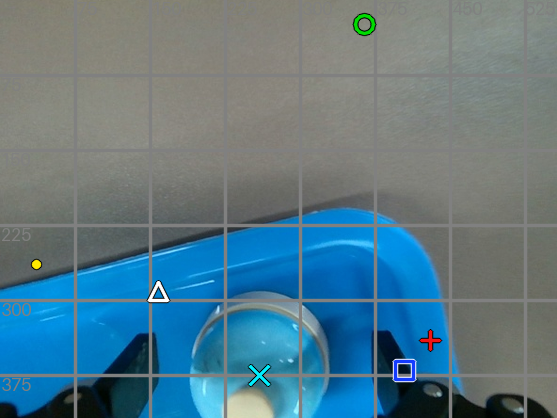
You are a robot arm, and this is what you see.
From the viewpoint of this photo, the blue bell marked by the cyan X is 144 mm away.
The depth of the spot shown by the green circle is 155 mm.
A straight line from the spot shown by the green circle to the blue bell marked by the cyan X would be 152 mm long.
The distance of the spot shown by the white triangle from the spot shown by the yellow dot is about 68 mm.
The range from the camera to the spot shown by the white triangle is 179 mm.
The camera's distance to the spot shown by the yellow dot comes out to 190 mm.
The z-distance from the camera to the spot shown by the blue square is 117 mm.
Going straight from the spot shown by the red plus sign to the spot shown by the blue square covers 29 mm.
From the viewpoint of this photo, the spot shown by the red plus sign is 140 mm away.
